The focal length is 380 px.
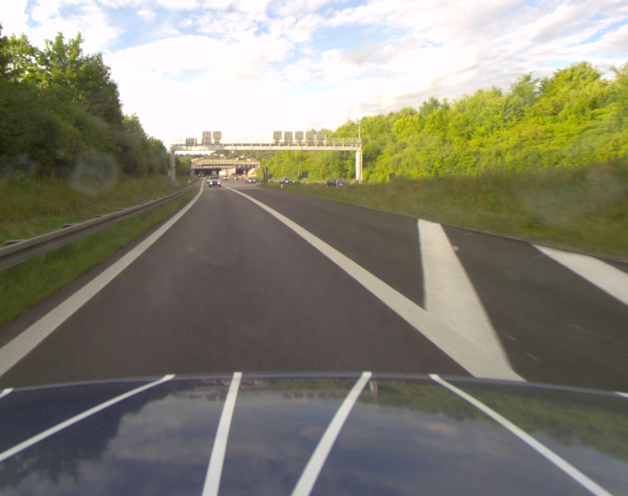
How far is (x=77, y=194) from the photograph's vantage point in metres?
14.9

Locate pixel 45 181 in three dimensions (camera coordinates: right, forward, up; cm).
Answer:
(-1183, 1471, 279)

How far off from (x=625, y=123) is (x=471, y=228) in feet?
135

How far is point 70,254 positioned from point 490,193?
547 inches

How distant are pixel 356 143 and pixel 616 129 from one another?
102 feet

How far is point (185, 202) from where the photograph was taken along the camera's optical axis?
78.0 feet

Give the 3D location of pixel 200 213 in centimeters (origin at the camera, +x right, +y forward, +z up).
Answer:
(-538, 1715, 158)

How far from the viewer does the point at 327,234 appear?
34.3 ft

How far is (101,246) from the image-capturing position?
8574 millimetres

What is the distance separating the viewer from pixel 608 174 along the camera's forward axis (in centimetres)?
1214

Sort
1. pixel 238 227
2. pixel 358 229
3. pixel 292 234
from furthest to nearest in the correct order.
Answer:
1. pixel 238 227
2. pixel 358 229
3. pixel 292 234

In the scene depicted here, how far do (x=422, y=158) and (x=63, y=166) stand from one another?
46.6 meters

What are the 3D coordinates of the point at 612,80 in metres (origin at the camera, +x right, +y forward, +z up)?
(32.97, 48.33, 19.37)

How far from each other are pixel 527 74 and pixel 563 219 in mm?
52927

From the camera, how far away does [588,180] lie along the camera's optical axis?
12.5 meters

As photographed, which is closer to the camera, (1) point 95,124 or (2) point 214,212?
(2) point 214,212

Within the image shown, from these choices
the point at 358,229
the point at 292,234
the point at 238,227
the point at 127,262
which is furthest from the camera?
the point at 238,227

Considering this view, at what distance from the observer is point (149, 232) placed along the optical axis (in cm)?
1153

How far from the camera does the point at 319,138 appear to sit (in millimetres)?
62298

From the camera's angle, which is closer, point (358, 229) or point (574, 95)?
point (358, 229)

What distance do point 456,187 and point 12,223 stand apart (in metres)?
16.4

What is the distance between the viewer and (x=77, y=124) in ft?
54.9

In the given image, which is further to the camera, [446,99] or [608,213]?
[446,99]
